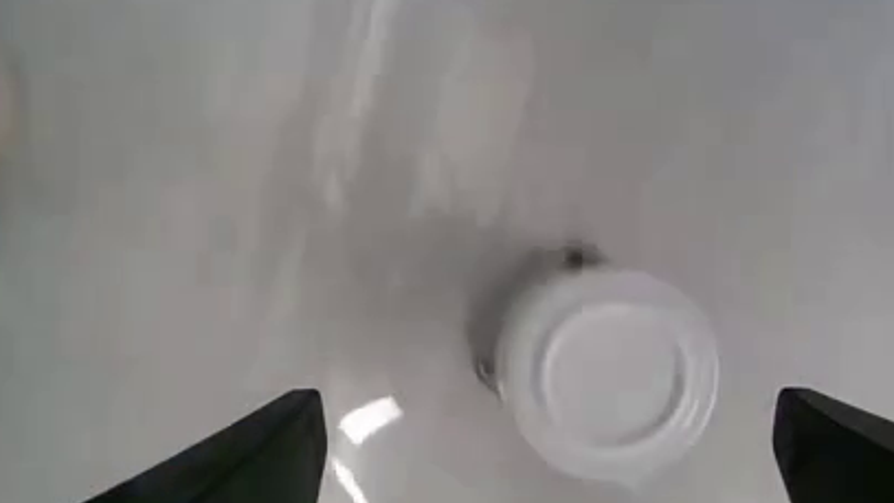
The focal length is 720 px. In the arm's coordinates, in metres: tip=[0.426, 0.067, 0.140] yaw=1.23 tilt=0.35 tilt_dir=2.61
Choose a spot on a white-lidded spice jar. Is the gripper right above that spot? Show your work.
White-lidded spice jar: at (609, 370)
Going straight down, the gripper lands at: (530, 382)
Offset right in the picture: about 0.016 m
Offset up in the picture: about 0.003 m
Picture right, in the arm's axes = (cos(yaw), sin(yaw)) = (cos(1.23), sin(1.23)) = (0.334, 0.942)
Picture up, in the arm's axes = (-sin(yaw), cos(yaw)) = (-0.942, 0.334)
Move = offset right * picture right + offset up * picture up = 0.016 * (0.334, 0.942) + 0.003 * (-0.942, 0.334) = (0.003, 0.016) m
Target = tip + move = (0.426, 0.067) + (0.003, 0.016) = (0.429, 0.083) m
Length of the move = sqrt(0.003^2 + 0.016^2) = 0.016 m
Lined up (within 0.02 m)? 0.016 < 0.02, so yes
